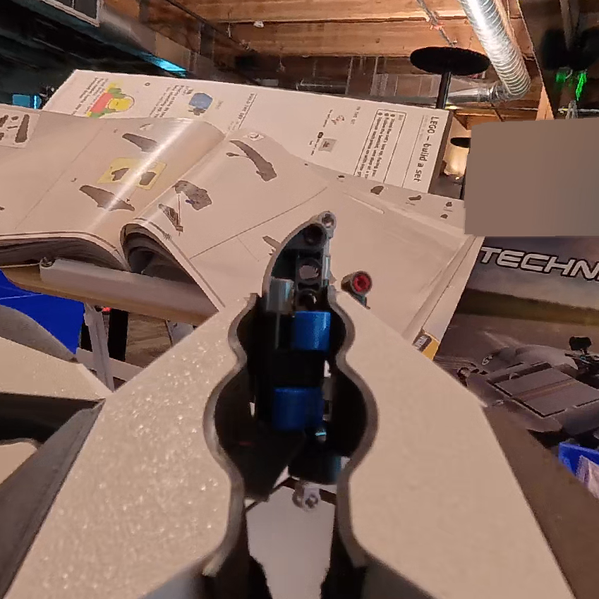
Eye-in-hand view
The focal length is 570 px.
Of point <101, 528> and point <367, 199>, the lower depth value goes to point <101, 528>.
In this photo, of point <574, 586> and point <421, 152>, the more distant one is point <421, 152>.
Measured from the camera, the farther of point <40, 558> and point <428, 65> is point <428, 65>.
